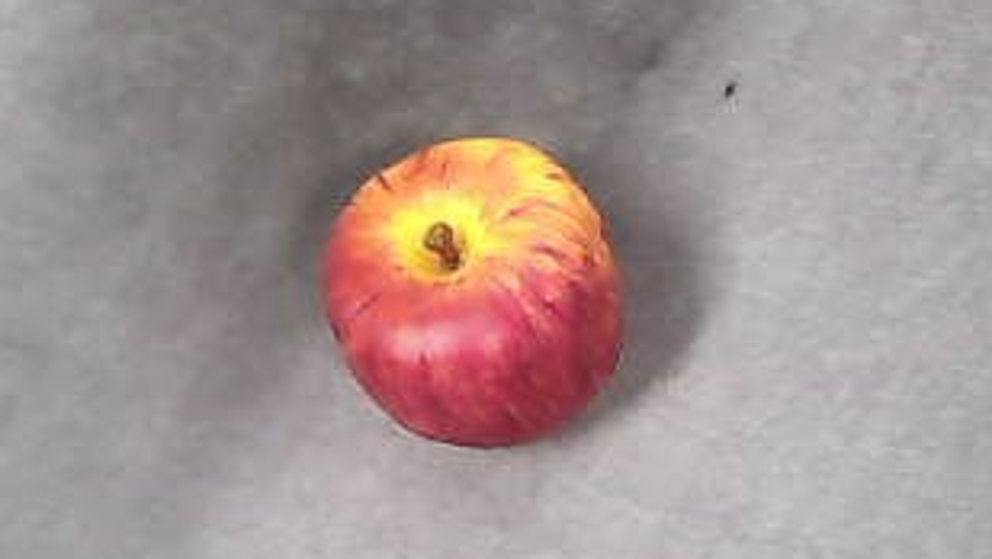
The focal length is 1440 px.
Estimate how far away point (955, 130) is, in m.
0.378
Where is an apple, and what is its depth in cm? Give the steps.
Pixel: (470, 268)
Endpoints: (408, 158), (544, 431)
Size in pixels = √((544 - 408)² + (431 - 158)²) = 305 px
Real size ≈ 7.2 cm
Distance = focal length × real size / size in pixels = 1440 × 7.2 / 305 = 34.0 cm
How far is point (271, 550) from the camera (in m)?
0.383
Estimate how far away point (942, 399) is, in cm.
35.3
